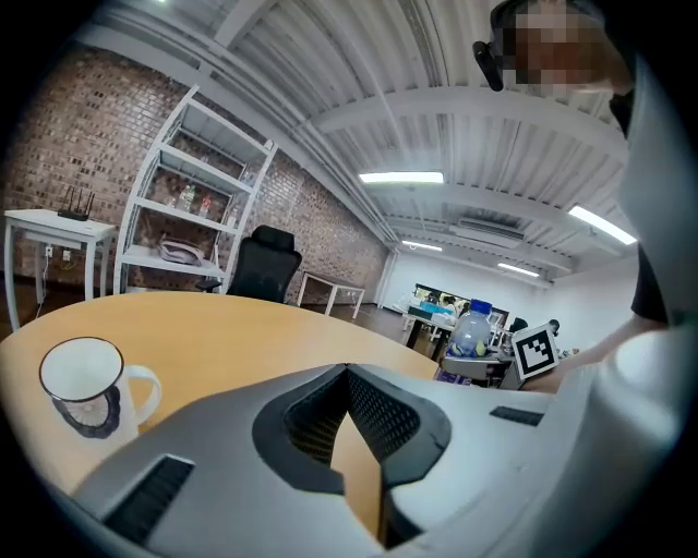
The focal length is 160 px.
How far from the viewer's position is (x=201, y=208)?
1.04 meters

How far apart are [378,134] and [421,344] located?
12.196 ft

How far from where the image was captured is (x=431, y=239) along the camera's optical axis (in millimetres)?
4698

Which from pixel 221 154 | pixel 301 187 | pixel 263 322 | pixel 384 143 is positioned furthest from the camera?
pixel 301 187

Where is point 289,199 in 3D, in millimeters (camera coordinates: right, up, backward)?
(-883, 1175, -2301)

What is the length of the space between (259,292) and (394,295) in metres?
4.90

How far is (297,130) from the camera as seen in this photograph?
5.469 feet

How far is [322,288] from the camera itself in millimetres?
3552

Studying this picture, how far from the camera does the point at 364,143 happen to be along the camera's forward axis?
6.983ft

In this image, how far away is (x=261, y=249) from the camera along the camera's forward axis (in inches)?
46.61

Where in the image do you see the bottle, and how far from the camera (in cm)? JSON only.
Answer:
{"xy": [472, 330], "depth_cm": 23.0}

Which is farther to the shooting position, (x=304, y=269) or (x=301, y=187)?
(x=304, y=269)

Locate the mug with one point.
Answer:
[82,381]

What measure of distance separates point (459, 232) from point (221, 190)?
4304 mm

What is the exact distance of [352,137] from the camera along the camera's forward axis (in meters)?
2.07

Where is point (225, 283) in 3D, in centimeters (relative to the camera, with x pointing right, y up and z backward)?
(-114.7, -6.5, -134.1)

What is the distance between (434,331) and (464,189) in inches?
118.45

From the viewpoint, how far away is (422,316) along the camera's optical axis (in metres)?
1.54

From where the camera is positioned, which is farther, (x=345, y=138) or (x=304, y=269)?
(x=304, y=269)
